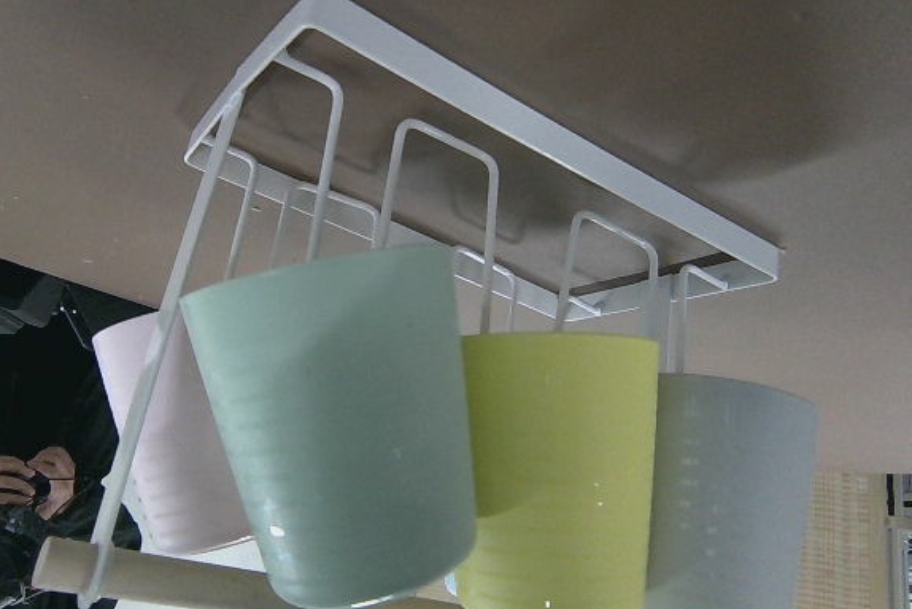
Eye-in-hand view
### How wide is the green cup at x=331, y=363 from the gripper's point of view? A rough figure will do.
about 62 millimetres

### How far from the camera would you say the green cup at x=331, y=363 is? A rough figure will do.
about 171 millimetres

